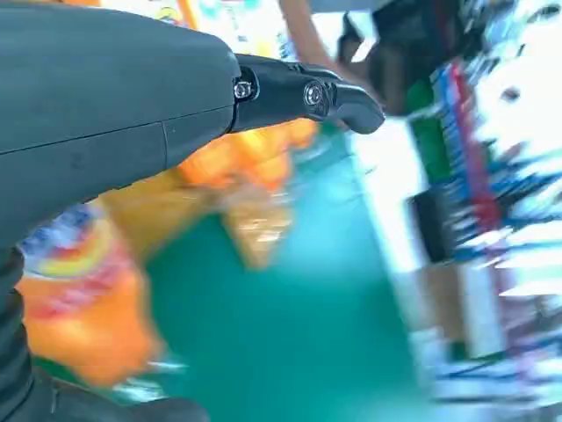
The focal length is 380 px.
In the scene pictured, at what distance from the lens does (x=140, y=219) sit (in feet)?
1.116

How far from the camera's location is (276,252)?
51.5 cm

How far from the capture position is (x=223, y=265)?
42.8 centimetres

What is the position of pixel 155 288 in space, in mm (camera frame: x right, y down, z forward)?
(-115, 72, 346)

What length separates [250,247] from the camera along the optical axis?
46.4cm

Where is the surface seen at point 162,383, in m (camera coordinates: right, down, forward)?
(-0.105, 0.153, 0.331)

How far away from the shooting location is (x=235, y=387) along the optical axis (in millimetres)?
410

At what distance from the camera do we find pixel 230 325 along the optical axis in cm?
42.0

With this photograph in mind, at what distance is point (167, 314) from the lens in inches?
13.82

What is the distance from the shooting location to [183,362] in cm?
35.8

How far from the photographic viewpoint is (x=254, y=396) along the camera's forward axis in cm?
43.1
